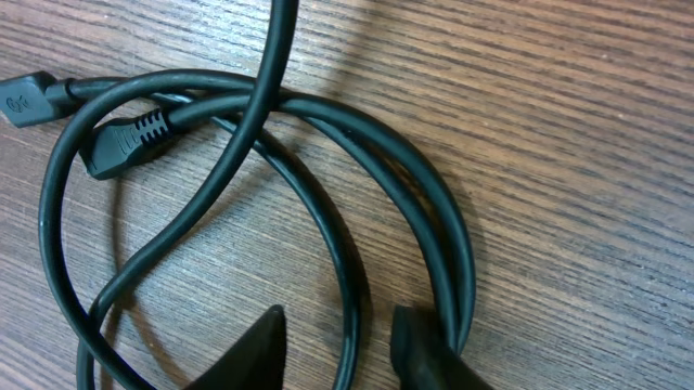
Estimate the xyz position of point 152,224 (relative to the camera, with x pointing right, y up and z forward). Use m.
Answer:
(-0.065, -0.010, 0.120)

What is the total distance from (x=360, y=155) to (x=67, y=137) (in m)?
0.088

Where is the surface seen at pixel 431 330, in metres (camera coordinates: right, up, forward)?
(0.019, -0.030, 0.077)

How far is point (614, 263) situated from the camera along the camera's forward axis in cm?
8.8

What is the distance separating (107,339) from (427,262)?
12.7 cm

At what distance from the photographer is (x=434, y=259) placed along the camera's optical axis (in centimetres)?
9.2

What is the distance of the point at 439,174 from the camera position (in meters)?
0.094

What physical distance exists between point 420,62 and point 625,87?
47 millimetres

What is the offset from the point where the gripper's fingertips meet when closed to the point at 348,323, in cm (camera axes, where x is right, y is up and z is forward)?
(0.2, -0.3, 0.9)

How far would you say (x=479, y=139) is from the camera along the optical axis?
90 mm

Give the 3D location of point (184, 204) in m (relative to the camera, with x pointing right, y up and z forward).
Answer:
(-0.052, -0.003, 0.115)

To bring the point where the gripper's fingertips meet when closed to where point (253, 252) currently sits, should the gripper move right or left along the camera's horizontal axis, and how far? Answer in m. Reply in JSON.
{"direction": "left", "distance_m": 0.029}

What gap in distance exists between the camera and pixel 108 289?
0.408 feet

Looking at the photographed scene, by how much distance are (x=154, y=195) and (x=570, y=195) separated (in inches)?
4.89

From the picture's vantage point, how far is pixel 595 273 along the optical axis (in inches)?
3.51

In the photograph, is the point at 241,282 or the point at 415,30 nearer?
the point at 415,30

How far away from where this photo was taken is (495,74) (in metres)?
0.087

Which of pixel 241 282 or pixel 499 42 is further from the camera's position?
pixel 241 282

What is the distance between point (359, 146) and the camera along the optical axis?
0.093 meters

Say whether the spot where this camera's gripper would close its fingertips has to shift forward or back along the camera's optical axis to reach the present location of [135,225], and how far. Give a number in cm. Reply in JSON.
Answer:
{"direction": "forward", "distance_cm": 2.7}

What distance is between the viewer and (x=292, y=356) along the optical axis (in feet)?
0.379

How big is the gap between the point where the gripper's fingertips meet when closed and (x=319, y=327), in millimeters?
19

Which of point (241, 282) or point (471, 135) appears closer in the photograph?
point (471, 135)

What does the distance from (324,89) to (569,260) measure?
79mm

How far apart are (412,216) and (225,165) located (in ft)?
0.173
